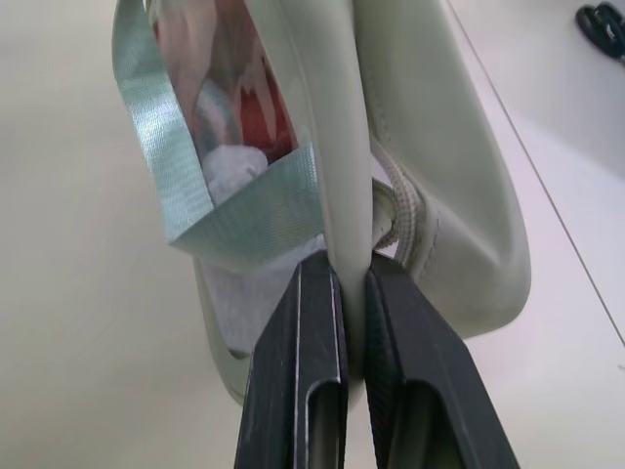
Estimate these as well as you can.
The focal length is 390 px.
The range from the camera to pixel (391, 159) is 104 millimetres.
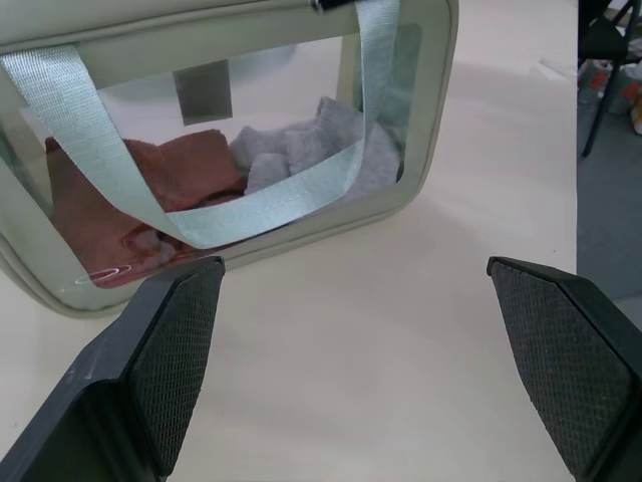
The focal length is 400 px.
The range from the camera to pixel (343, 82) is 230 millimetres.
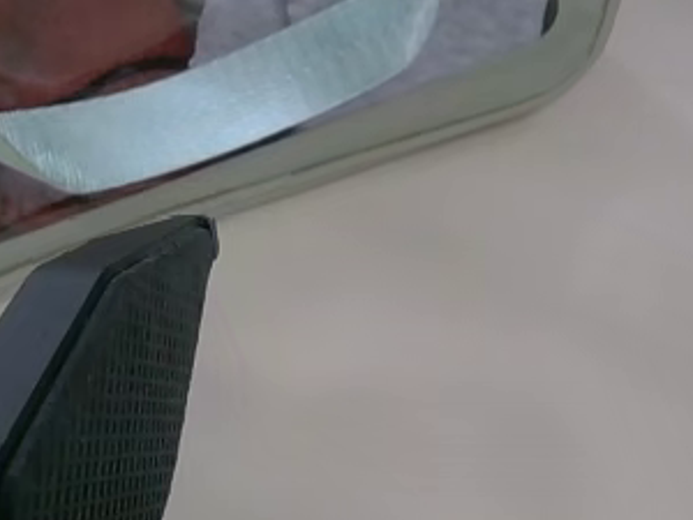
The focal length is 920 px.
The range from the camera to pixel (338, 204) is 269 millimetres.
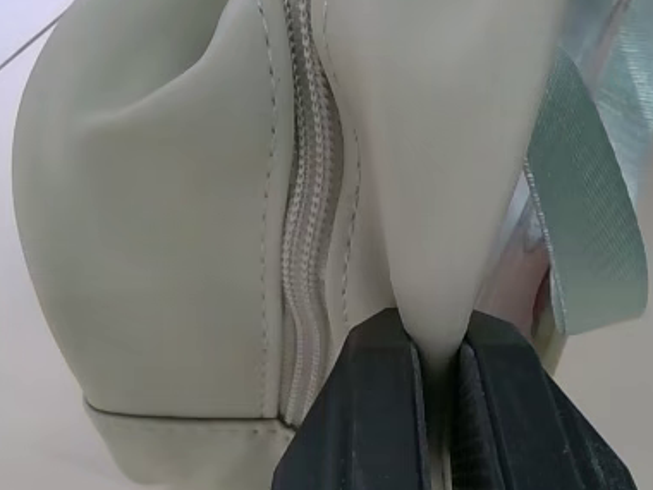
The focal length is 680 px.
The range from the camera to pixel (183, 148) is 107 millimetres.
